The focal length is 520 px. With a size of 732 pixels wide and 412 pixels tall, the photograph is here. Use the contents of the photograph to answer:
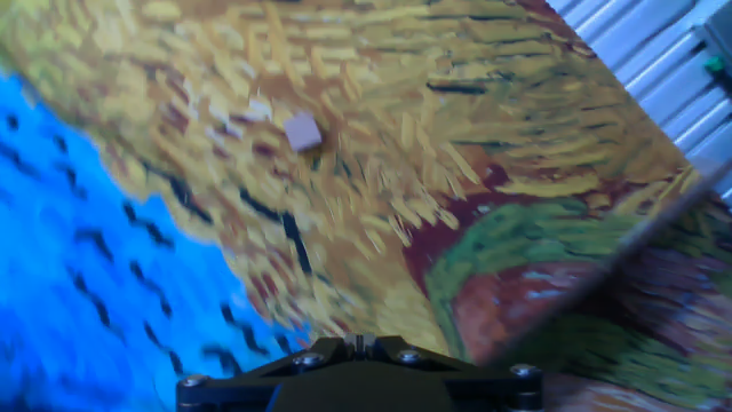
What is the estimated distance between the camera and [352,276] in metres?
0.54

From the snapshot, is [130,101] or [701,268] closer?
[130,101]

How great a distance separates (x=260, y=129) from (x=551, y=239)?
325 millimetres

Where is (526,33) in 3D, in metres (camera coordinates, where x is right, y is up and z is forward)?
(0.161, 0.171, 0.530)

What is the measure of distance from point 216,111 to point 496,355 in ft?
1.27

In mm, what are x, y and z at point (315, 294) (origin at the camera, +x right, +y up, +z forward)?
(-57, -98, 541)

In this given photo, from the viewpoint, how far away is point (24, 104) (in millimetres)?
508

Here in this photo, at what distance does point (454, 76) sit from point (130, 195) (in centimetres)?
34.9

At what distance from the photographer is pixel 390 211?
1.763 ft

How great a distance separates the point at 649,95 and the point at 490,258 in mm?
238

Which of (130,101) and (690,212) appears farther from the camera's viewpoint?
(690,212)

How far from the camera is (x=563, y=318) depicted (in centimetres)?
55.3

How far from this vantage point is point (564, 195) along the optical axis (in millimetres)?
546

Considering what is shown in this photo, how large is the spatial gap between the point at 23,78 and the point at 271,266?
0.30 meters

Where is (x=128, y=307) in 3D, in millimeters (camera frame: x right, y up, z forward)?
(-247, -109, 532)

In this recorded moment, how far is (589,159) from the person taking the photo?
544 millimetres

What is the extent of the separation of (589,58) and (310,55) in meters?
0.29

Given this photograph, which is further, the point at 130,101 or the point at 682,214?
the point at 682,214

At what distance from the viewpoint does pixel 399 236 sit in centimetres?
54.0

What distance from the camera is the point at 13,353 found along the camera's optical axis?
530 mm

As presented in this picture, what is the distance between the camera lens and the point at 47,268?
52.4cm
